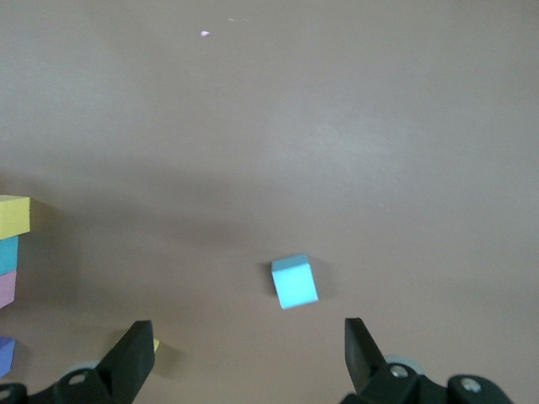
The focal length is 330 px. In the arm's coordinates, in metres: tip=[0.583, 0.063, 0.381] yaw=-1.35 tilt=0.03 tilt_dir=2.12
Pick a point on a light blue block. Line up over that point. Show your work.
Light blue block: at (290, 273)
Going straight down, the gripper lands at: (269, 210)
Error right in the image ≈ 0.034 m
Error up in the image ≈ -0.091 m
Image right, in the arm's axes = (cos(yaw), sin(yaw)) = (cos(-1.35), sin(-1.35)) = (0.219, -0.976)
Image up, in the arm's axes = (-sin(yaw), cos(yaw)) = (0.976, 0.219)
Move = error right × image right + error up × image up = 0.034 × (0.219, -0.976) + (-0.091) × (0.976, 0.219) = (-0.081, -0.053) m
Target = tip + move = (0.583, 0.063) + (-0.081, -0.053) = (0.502, 0.010) m
Distance to move = √((-0.081)² + (-0.053)²) = 0.097 m
Lined up already (within 0.02 m)? 0.097 ≥ 0.02, so no
